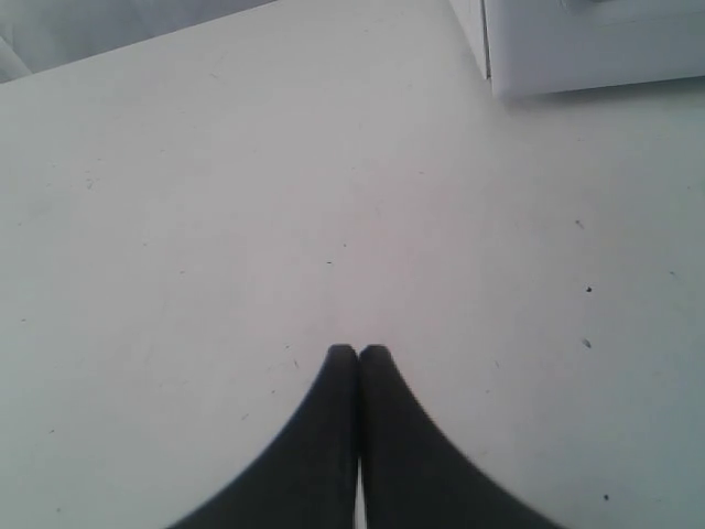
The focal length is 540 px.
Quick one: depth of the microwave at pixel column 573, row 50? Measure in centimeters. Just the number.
38.3
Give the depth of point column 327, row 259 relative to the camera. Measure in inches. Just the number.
14.0
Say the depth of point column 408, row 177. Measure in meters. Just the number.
0.396
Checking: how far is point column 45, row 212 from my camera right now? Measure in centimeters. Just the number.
48.5
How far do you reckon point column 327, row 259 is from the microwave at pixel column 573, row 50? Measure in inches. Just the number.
8.9
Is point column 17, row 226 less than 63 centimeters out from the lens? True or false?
True
